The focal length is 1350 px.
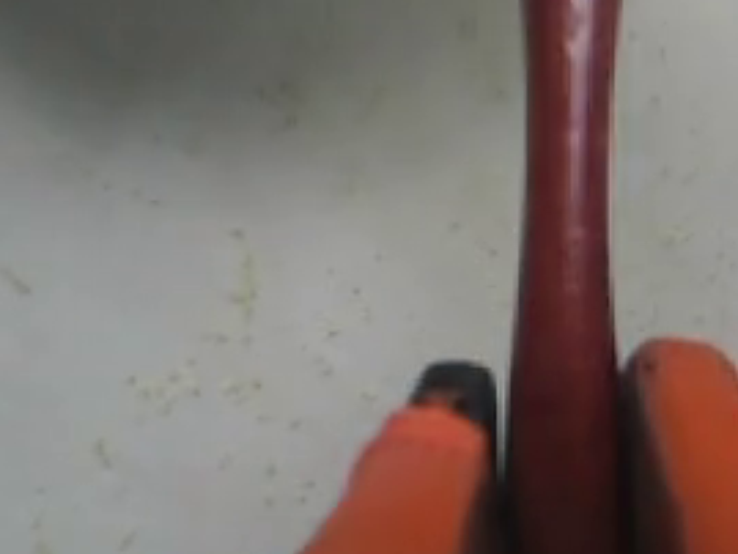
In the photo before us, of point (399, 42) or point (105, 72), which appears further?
point (399, 42)

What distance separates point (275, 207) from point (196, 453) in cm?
4.5

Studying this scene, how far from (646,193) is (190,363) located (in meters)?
0.102

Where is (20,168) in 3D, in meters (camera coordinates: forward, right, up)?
(0.227, -0.055, 0.018)

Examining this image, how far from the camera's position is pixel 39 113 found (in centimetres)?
22.6

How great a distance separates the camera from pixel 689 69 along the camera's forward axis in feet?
0.933

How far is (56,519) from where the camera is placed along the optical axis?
241 millimetres

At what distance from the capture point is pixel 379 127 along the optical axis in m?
0.254

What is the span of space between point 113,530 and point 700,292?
0.434 ft

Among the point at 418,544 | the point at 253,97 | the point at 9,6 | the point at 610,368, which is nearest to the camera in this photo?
the point at 418,544

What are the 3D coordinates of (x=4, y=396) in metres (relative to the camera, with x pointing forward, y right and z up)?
(0.233, -0.058, -0.018)

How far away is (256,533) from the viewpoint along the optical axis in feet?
0.850

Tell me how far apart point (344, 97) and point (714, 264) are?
10.0cm

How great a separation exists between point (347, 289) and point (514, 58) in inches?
2.20

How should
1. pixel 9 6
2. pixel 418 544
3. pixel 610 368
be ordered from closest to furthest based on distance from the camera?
pixel 418 544
pixel 610 368
pixel 9 6

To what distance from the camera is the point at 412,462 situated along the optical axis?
0.100 m

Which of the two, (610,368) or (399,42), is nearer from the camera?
(610,368)

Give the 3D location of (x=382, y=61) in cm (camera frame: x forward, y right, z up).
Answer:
(25.1, 0.2, 4.0)

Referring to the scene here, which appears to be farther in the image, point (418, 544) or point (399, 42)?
point (399, 42)

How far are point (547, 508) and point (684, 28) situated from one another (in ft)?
0.633

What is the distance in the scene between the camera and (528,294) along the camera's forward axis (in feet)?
0.368

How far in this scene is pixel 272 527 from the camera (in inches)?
10.25

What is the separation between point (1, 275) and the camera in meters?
0.229
